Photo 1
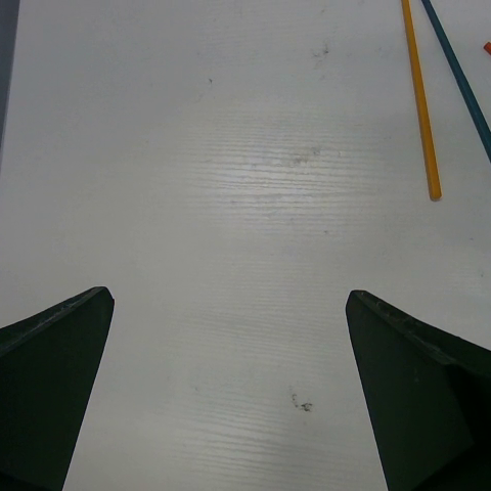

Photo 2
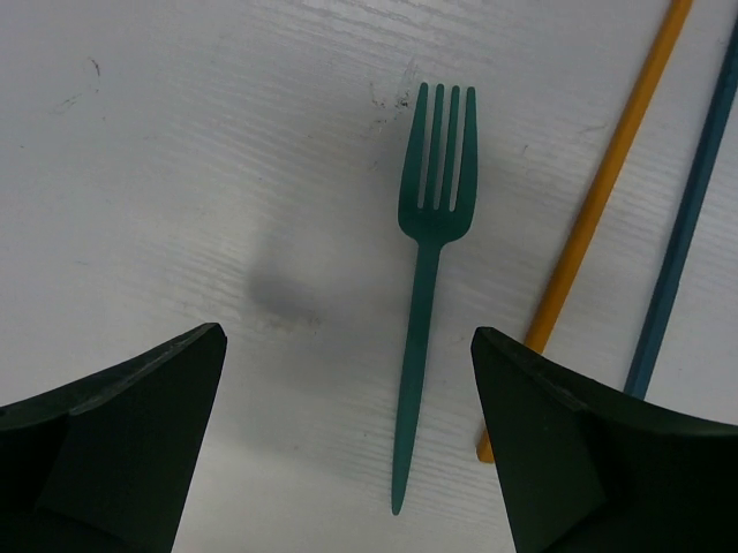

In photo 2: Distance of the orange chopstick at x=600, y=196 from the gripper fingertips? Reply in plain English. The separation between the fingertips and the orange chopstick at x=600, y=196 measures 9.4 centimetres.
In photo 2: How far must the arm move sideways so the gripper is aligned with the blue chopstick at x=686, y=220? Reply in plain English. Taken left-right from the claw, the blue chopstick at x=686, y=220 is located 11.3 centimetres right.
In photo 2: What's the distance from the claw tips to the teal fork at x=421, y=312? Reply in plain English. Distance from the fingertips to the teal fork at x=421, y=312: 3.2 centimetres.
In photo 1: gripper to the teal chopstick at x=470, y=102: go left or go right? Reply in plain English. In the photo, the teal chopstick at x=470, y=102 is found to the right of the gripper.
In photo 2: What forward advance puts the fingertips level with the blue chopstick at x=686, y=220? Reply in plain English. Looking down the gripper's axis, the fingertips are behind the blue chopstick at x=686, y=220 by 3.0 centimetres.
